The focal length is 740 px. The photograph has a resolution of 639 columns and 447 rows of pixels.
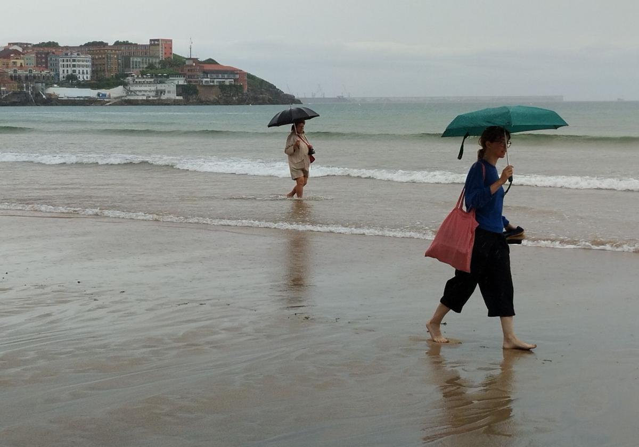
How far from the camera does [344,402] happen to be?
153 inches

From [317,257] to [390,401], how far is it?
14.4 ft

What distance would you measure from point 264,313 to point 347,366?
140 cm

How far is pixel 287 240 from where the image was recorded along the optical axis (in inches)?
372

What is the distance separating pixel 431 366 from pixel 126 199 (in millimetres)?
10296

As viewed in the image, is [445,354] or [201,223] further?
[201,223]

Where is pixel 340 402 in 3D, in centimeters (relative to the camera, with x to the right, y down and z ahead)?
(11, 94, 388)

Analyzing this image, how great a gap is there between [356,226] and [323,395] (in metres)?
6.62

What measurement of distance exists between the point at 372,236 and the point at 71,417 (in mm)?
6564

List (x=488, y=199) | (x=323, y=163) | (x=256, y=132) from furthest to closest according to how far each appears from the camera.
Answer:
(x=256, y=132) → (x=323, y=163) → (x=488, y=199)

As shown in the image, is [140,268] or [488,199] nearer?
[488,199]

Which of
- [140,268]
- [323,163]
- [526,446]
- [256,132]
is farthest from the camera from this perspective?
[256,132]

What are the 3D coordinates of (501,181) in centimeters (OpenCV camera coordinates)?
(113, -26, 459)

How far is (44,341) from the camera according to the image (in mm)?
4852

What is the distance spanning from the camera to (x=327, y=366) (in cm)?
446

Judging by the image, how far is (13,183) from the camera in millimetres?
16641

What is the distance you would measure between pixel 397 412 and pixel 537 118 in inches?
84.7

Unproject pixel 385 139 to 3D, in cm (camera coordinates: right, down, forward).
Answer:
(322, -407, 3591)

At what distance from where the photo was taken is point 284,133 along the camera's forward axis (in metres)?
41.1

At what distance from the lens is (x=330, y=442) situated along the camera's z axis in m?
3.39

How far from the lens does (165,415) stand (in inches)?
144

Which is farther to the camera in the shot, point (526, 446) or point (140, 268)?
point (140, 268)

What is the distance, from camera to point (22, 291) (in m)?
6.32
